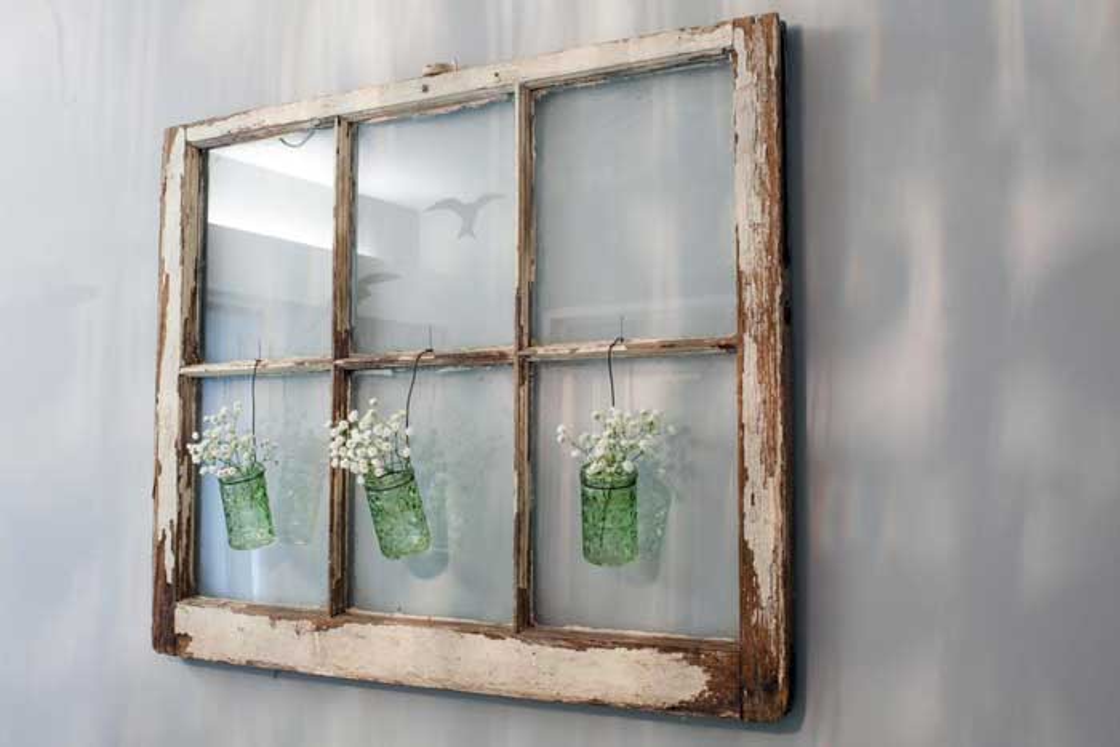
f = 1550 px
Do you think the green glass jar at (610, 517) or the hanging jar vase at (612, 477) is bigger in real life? The hanging jar vase.
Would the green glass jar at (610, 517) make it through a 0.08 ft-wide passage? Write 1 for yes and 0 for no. 0
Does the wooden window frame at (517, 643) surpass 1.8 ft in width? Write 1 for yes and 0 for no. 1
